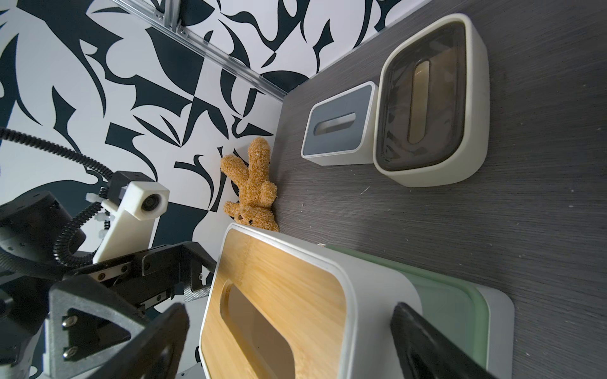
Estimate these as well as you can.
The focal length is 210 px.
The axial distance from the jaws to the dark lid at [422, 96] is 24.3 cm.
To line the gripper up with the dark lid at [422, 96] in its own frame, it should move 17.0 cm right and 6.7 cm up.
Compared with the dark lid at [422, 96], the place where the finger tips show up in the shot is lower.
